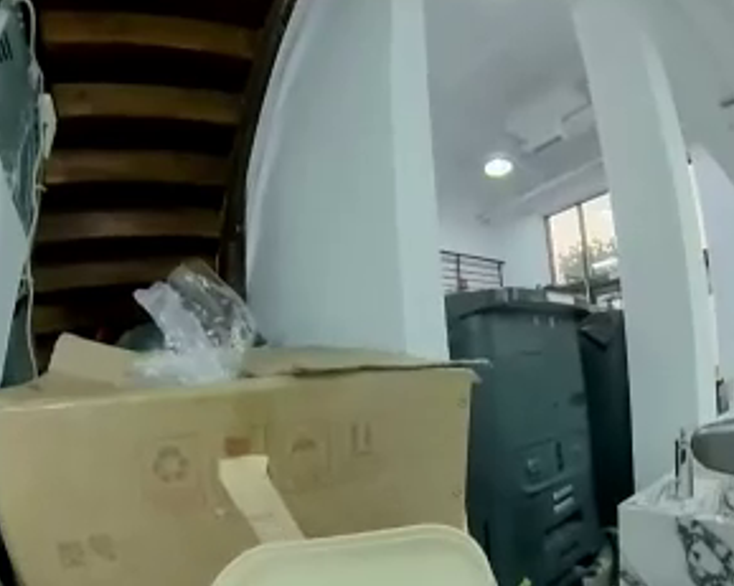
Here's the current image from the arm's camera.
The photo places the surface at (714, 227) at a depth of 421.8 cm.
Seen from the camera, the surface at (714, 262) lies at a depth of 415.9 cm.
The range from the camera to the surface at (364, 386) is 39.9 cm.
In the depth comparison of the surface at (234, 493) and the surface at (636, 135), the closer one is the surface at (234, 493).
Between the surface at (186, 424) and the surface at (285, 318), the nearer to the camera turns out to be the surface at (186, 424).
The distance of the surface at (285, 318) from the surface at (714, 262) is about 578.1 cm.
